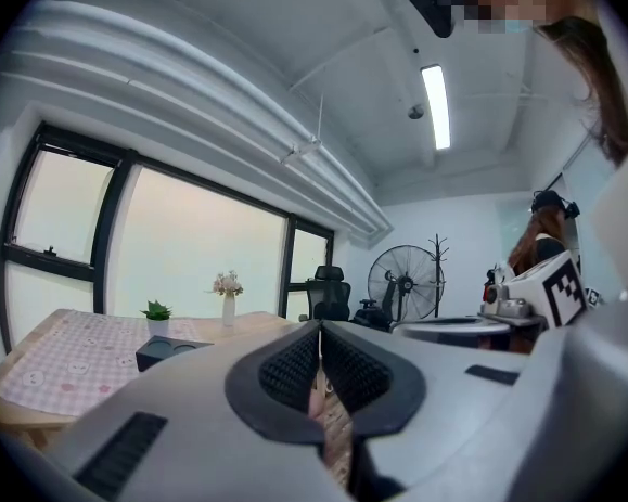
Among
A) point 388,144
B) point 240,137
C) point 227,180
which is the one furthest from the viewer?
point 388,144

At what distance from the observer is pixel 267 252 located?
1828 mm

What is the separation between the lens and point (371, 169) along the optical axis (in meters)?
3.18

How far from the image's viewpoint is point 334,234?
2702 millimetres

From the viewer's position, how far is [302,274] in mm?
2209

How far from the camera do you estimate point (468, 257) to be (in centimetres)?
212.5

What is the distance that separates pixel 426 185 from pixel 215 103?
349.1 centimetres

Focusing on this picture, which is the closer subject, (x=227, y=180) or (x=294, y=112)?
(x=227, y=180)

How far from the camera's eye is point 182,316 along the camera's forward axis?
44.82 inches

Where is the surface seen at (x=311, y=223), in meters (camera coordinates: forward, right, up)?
(2.308, -0.032, 0.388)

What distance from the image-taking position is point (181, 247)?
1.16m

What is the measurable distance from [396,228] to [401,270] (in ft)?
5.64

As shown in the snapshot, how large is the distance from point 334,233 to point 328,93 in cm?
210.0

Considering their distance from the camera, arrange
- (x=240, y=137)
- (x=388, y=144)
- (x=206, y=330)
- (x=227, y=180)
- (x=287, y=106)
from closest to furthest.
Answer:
1. (x=206, y=330)
2. (x=240, y=137)
3. (x=227, y=180)
4. (x=287, y=106)
5. (x=388, y=144)

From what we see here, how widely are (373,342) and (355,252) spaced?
112.45 inches

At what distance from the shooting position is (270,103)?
74.5cm

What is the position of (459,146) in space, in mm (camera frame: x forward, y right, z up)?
(2083, 2737, 1934)

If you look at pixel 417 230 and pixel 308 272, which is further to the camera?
pixel 417 230

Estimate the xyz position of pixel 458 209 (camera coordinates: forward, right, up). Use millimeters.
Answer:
(2291, 2593, 711)

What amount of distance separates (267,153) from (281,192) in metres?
0.41

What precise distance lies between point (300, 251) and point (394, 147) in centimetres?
252.0

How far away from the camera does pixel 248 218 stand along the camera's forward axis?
64.86 inches

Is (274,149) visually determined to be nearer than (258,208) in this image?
Yes
